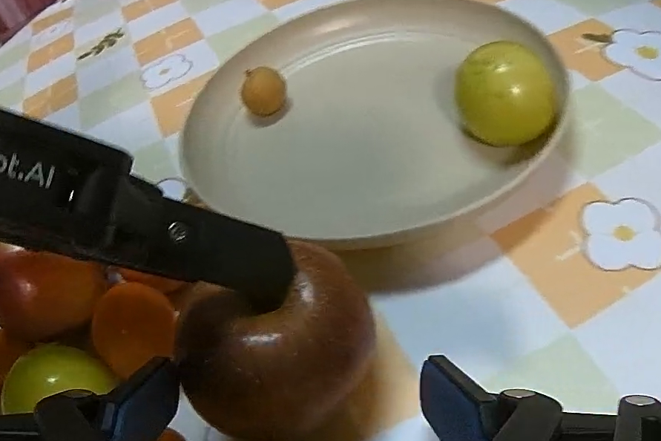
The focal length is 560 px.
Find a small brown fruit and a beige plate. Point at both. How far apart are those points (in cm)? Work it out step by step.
Small brown fruit: at (263, 90), depth ≈ 29.5 cm
Beige plate: at (366, 157), depth ≈ 26.5 cm
Gap in the image plane ≈ 6.6 cm
Depth gap = 29.5 − 26.5 = 3.0 cm
Straight-line distance = √(gap in the image plane² + depth gap²) = √(6.6² + 3.0²) = 7.2 cm
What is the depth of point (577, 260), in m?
0.199
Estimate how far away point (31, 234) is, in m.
0.104
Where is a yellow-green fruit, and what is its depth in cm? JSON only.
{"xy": [507, 97], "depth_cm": 22.0}
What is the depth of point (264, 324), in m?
0.141
